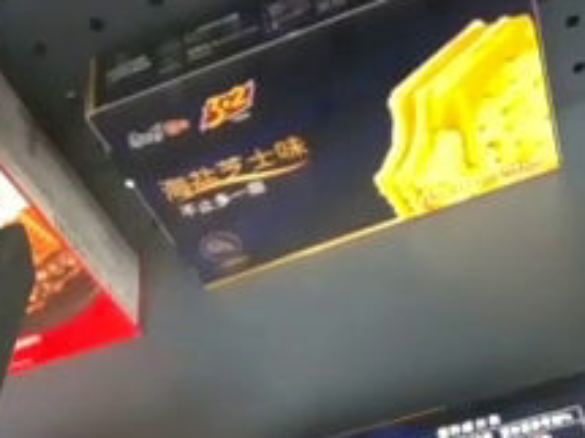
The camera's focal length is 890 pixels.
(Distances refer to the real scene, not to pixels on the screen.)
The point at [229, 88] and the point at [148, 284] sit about 12.2 cm from each other.
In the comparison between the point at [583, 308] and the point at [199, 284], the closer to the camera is the point at [583, 308].
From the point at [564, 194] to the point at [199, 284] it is 16.2 cm.
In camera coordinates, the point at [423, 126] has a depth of 35.0 cm.
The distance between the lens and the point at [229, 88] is 33.0 cm.
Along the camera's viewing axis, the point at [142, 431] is 36.0 cm out.
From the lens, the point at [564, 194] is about 36.8 cm away.
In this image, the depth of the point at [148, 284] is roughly 41.3 cm.
